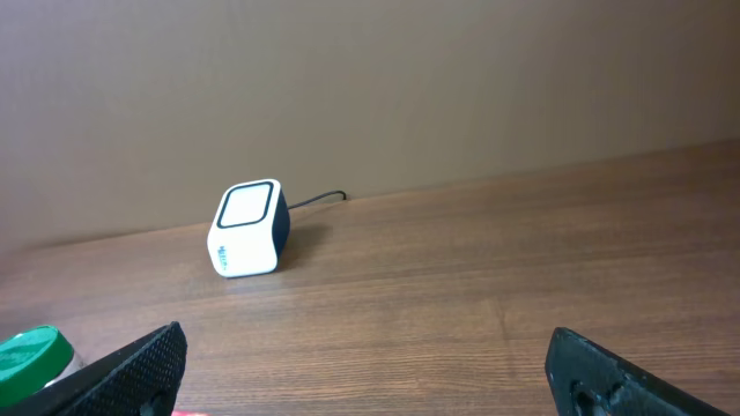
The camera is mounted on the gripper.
Q1. fingertips to the green-lidded jar, forward component along the approach axis only?
A1. 13.9 centimetres ahead.

Q2. In which lateral direction, left or right, does the green-lidded jar sit relative to the gripper?
A2. My answer: left.

